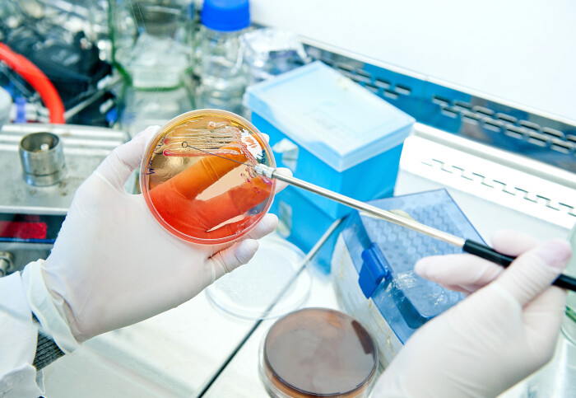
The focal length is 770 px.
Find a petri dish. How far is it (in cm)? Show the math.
Position in the image: (207, 177)
Edge pixels: (201, 110), (214, 243)
Span in the image = √((214 - 201)² + (243 - 110)²) = 134 px
True span ≈ 9.4 cm
Depth = focal length × true span / span in the image = 770 × 9.4 / 134 = 54.0 cm
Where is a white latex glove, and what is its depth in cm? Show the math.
Position in the image: (121, 258)
Edge pixels: (30, 297), (289, 171)
Span in the image = √((289 - 30)² + (297 - 171)²) = 288 px
True span ≈ 20.2 cm
Depth = focal length × true span / span in the image = 770 × 20.2 / 288 = 54.0 cm
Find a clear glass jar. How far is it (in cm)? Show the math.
Position in the image: (221, 61)
Edge pixels: (216, 30), (228, 91)
Span in the image = √((228 - 216)² + (91 - 30)²) = 62 px
True span ≈ 6.5 cm
Depth = focal length × true span / span in the image = 770 × 6.5 / 62 = 80.7 cm
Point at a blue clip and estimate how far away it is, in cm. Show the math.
Position in the image: (373, 269)
Edge pixels: (368, 297), (376, 245)
Span in the image = √((376 - 368)² + (297 - 245)²) = 53 px
True span ≈ 3.8 cm
Depth = focal length × true span / span in the image = 770 × 3.8 / 53 = 55.2 cm
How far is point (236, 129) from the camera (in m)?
0.55
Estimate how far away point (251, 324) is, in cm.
59.8
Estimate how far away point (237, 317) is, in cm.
60.1
